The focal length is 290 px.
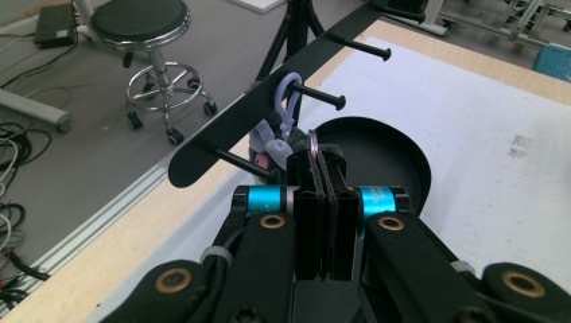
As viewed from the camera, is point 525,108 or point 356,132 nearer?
point 356,132

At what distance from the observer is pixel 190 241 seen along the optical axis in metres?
0.306

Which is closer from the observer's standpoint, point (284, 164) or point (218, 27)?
point (284, 164)

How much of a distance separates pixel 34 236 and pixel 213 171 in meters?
0.982

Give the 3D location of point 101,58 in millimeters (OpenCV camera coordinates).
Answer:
(-993, -556, 1565)

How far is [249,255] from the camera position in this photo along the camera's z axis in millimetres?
60

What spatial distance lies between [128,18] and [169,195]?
0.859 metres

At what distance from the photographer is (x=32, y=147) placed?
3.889ft

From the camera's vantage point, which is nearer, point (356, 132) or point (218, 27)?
point (356, 132)

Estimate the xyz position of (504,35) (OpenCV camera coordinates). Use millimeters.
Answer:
(1307, -752, 1732)

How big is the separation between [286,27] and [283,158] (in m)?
1.344

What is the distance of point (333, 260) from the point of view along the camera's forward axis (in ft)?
0.271

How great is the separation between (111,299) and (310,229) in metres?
0.276

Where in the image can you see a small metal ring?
[313,139]

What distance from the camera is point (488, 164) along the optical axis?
0.382 meters

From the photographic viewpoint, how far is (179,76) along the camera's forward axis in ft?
4.277

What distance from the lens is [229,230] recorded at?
0.077 metres

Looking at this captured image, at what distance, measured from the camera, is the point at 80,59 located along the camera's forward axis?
5.094 ft
